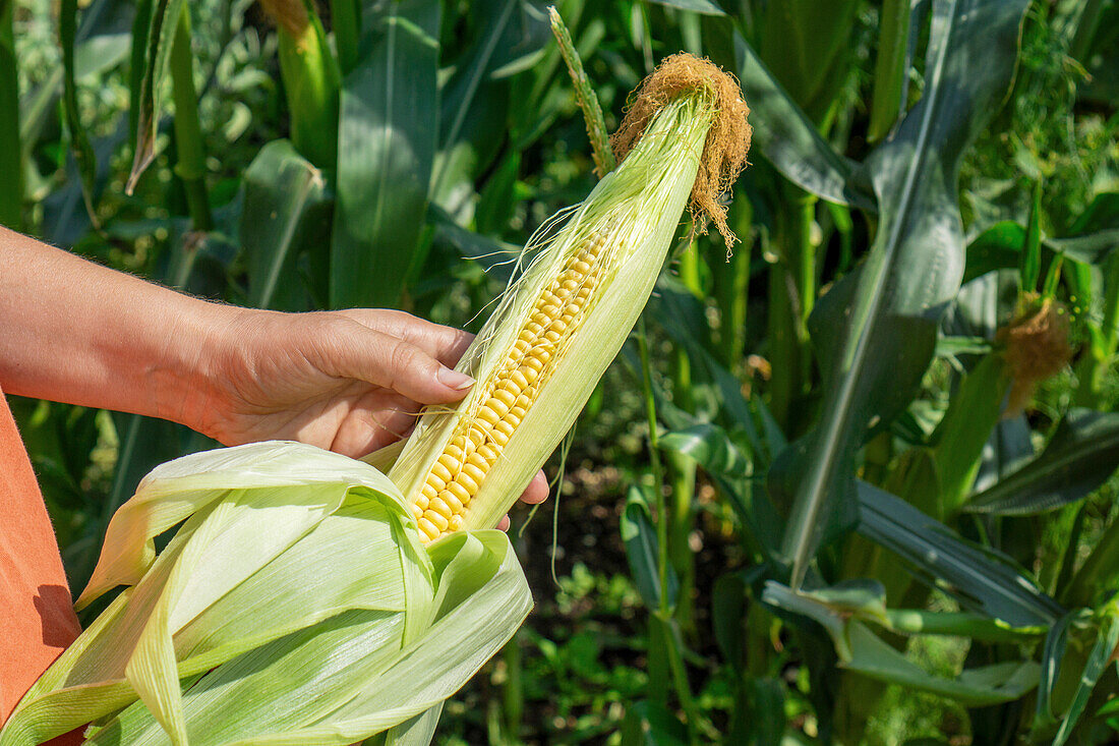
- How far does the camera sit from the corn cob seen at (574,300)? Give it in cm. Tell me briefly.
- 40.2 cm or so.
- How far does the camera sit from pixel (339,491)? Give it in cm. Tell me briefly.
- 34.4 cm or so.
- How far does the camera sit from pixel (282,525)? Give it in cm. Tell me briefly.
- 33.8 cm or so.
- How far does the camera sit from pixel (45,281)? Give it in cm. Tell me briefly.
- 39.7 cm or so.
